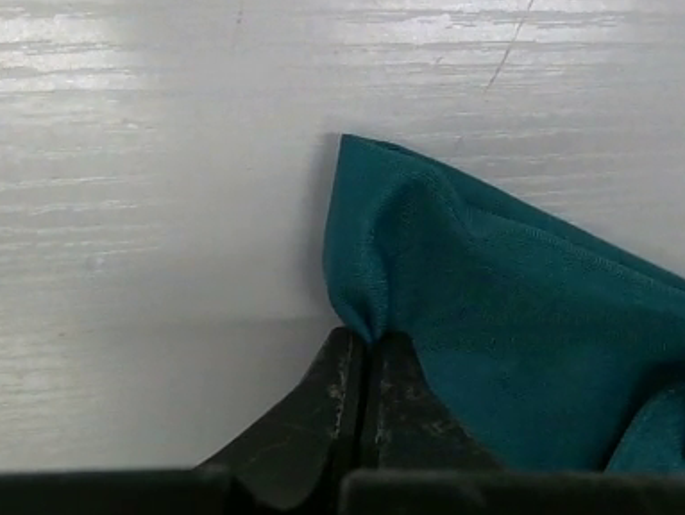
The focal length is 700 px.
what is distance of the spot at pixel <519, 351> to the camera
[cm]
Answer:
~15.5 cm
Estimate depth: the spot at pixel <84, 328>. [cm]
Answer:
~14.2 cm
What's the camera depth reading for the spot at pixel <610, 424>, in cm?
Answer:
~16.4 cm
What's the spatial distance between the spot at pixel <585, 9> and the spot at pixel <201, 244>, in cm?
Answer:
~9.1 cm
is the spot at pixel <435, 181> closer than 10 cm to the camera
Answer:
no
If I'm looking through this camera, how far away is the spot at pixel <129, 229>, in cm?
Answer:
~13.8 cm
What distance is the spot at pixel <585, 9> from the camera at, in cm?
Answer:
~14.0 cm
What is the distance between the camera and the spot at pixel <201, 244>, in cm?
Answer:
~14.1 cm
